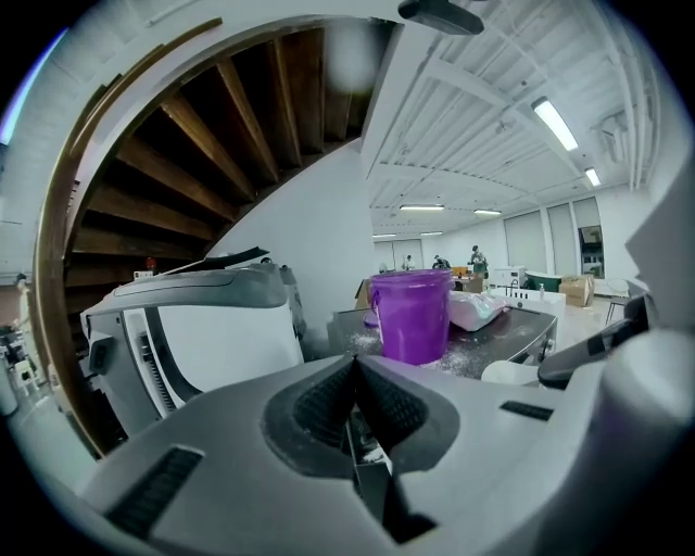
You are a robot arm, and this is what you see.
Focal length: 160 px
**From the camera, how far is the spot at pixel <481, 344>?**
10.8 inches

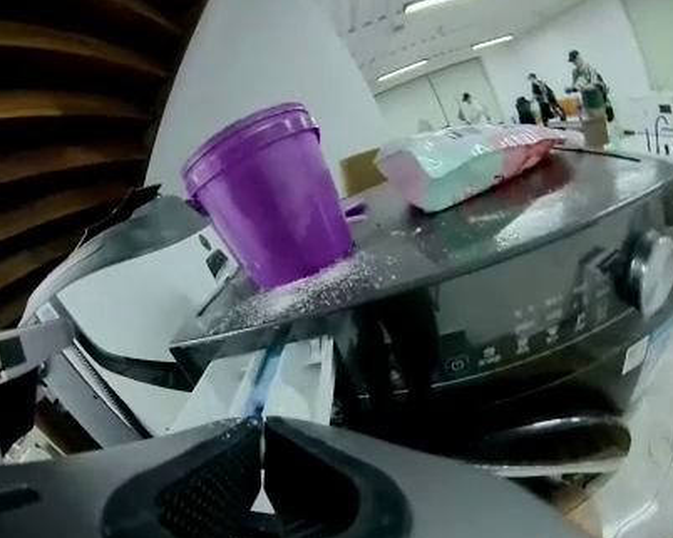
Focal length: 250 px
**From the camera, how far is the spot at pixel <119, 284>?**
14.7 inches

